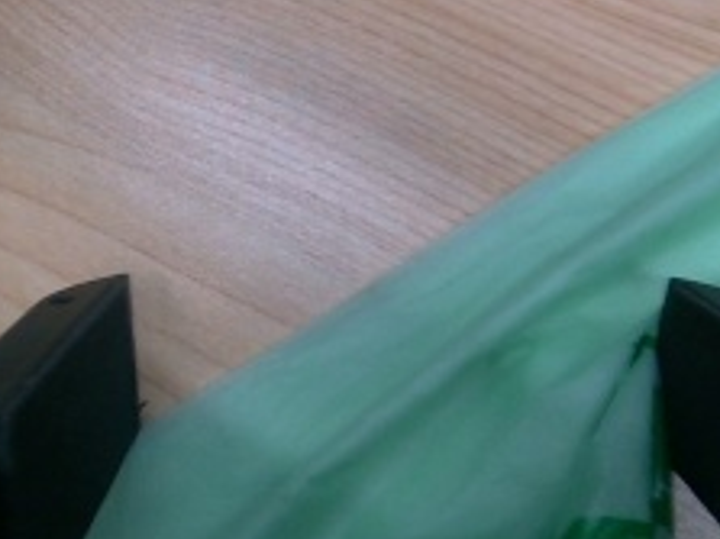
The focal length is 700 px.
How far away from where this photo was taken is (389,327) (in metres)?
0.093

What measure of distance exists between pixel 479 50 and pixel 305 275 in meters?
0.053

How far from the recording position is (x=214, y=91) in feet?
0.399

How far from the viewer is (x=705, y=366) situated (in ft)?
0.275

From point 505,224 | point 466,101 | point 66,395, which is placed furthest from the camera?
point 466,101

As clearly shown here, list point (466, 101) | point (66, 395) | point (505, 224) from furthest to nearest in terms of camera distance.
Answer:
point (466, 101) > point (505, 224) > point (66, 395)

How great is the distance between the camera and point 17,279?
0.354 feet

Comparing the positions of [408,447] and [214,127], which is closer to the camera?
[408,447]

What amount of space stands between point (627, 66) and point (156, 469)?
10.4 centimetres

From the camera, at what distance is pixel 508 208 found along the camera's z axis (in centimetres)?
10.7

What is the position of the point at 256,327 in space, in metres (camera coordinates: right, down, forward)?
(-0.016, 0.009, 0.107)

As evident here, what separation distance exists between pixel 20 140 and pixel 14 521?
0.249ft

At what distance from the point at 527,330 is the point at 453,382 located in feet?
0.041

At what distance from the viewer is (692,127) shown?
10.6 cm

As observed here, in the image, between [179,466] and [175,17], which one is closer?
[179,466]

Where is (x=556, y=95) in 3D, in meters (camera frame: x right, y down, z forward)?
(0.034, -0.030, 0.125)

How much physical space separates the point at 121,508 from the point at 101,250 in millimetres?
44

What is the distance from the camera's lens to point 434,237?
0.114 metres

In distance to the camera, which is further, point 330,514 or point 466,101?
point 466,101

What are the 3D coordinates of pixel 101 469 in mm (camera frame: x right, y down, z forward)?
(-30, 23, 79)

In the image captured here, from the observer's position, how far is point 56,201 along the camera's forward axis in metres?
0.113

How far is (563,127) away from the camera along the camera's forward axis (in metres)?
0.122
